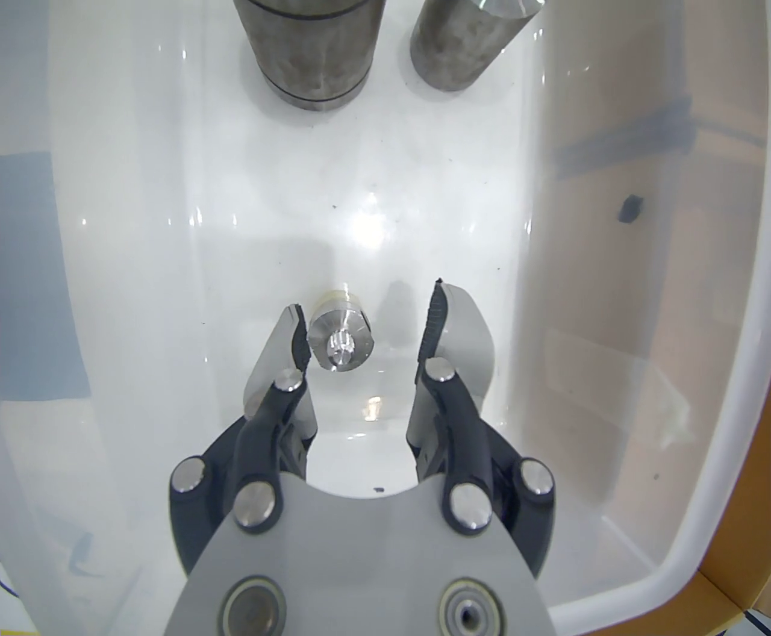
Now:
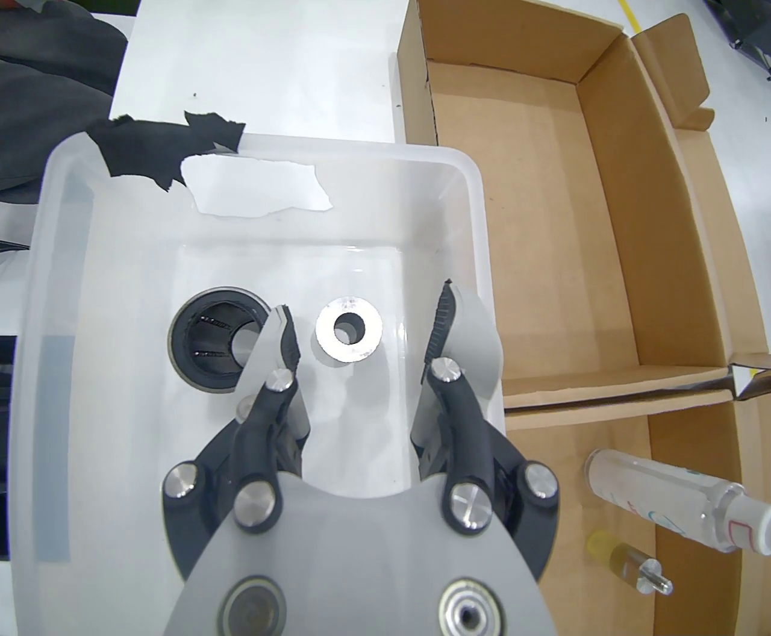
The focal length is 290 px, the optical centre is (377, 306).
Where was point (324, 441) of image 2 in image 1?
[409, 209]
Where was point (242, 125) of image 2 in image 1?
out of view
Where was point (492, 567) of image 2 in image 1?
on the gripper
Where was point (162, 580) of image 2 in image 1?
[205, 373]
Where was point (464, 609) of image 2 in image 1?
on the gripper
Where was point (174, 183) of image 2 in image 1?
out of view
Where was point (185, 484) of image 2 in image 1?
on the gripper
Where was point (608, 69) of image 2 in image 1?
out of view
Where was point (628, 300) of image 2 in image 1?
out of view
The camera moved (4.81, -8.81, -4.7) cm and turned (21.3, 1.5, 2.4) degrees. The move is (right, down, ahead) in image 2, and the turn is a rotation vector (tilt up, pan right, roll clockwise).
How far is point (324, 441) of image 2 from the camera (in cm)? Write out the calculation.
In image 1: (409, 209)
Lens distortion: small
With the camera's turn undone = (409, 209) rotated by (-21.3, -1.5, -2.4) degrees = (398, 319)
Shift in y = 319 - 441 = -122 px
Pixels from centre = 319 - 306 = 13 px
Depth = (focal length × move down - pixels from centre × move ahead) / shift = (290 × (-8.81) - 13 × (-4.7)) / (-122) = (-2554.9 - (-61.1)) / (-122) = -2493.8 / (-122) = 20.4 cm
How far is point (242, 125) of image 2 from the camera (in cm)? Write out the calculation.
In image 1: out of view, so can't triangulate
Depth by eye ≈ 12.1 cm
